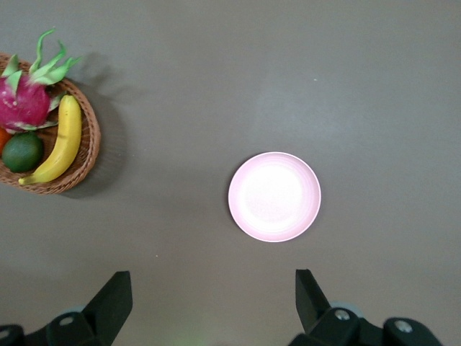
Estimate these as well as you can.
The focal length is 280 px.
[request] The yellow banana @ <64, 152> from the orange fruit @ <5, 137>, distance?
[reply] approximately 0.128 metres
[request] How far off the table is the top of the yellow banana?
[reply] approximately 0.081 metres
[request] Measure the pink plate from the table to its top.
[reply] approximately 0.019 metres
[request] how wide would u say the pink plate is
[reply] approximately 0.197 metres
